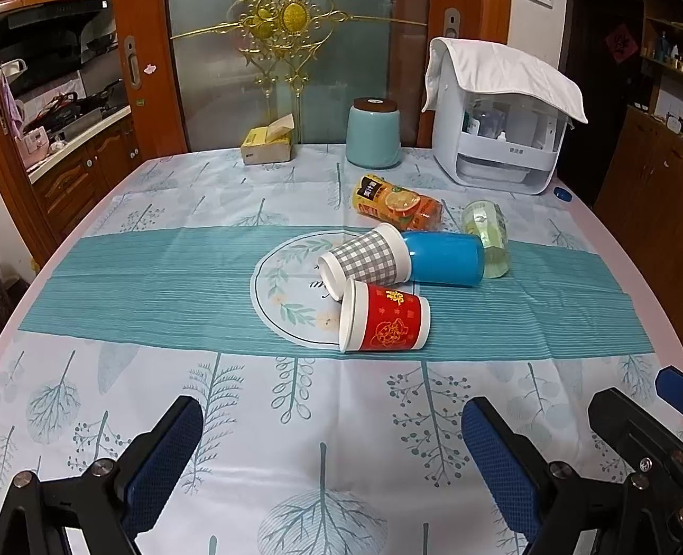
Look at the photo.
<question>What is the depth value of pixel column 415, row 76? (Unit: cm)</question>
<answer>68.0 cm</answer>
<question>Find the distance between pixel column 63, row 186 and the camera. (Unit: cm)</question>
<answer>103.4 cm</answer>
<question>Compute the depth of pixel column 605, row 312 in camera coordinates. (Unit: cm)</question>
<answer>37.1 cm</answer>
